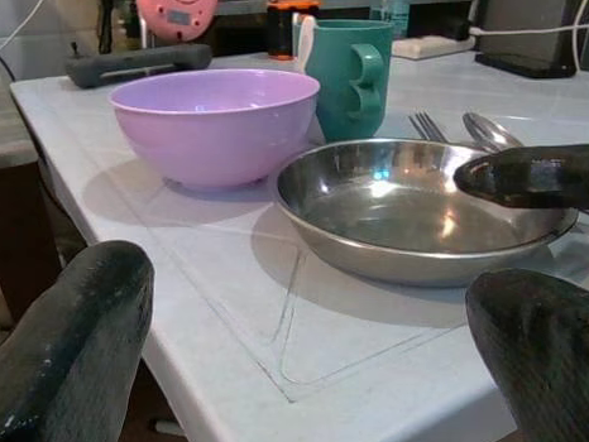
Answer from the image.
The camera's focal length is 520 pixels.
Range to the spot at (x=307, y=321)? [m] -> 0.228 m
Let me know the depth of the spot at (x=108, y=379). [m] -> 0.075 m
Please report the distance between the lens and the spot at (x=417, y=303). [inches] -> 9.4 in
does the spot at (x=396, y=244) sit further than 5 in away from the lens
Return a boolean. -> True
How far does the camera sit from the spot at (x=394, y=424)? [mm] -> 175 mm
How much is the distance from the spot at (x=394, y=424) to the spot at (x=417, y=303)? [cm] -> 7.5 cm
